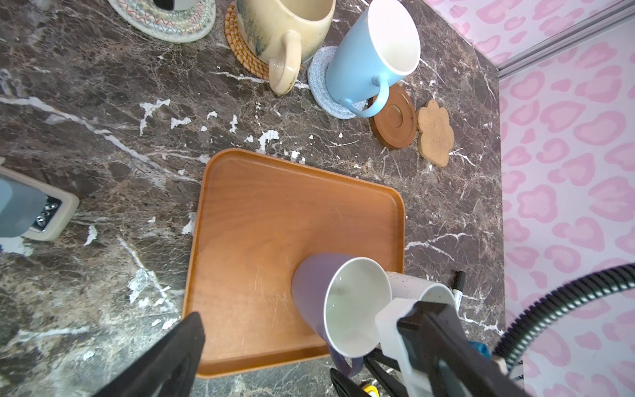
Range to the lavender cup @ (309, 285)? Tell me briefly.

The scene depth at the lavender cup @ (309, 285) is 23.5 cm.

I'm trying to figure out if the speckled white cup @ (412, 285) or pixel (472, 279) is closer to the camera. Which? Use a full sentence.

The nearer to the camera, of the speckled white cup @ (412, 285) and pixel (472, 279), is the speckled white cup @ (412, 285).

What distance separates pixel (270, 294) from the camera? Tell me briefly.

The scene depth at pixel (270, 294) is 26.4 cm.

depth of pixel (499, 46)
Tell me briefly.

Along the camera's viewing axis, pixel (499, 46) is 60.3 cm out.

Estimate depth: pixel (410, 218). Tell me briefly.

Along the camera's viewing axis, pixel (410, 218) is 39.8 cm out.

